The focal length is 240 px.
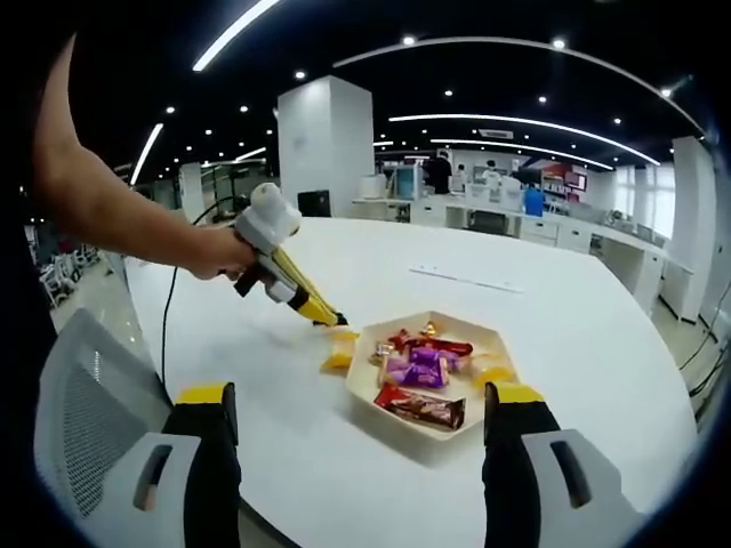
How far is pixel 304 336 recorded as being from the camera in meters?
0.374

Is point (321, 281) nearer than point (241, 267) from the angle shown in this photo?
No

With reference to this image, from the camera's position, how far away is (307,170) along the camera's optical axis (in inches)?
116.04

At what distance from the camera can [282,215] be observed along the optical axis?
0.923 ft

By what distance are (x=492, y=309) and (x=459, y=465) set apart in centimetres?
32.4

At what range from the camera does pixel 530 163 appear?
4660 mm

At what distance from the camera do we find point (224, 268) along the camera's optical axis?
0.283 meters

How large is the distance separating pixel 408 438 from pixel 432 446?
26mm

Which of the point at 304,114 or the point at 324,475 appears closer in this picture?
the point at 324,475

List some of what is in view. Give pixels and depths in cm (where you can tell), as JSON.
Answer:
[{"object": "yellow packet", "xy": [338, 356], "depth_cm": 30.0}, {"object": "grey mesh chair", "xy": [86, 411]}, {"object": "cable", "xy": [165, 325]}, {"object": "tray", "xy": [452, 319], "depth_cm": 34.6}]

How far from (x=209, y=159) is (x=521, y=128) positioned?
25.481ft

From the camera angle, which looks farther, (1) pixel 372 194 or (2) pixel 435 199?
(1) pixel 372 194

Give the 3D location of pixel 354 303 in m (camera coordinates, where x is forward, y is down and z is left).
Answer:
(0.471, 0.046, 0.013)

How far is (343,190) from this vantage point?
118.64 inches

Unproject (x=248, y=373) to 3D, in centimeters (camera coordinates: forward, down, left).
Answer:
(28.8, 13.0, 15.5)

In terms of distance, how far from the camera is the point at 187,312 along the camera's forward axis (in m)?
0.441

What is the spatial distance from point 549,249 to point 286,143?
3.442m

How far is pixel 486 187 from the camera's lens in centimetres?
204.5
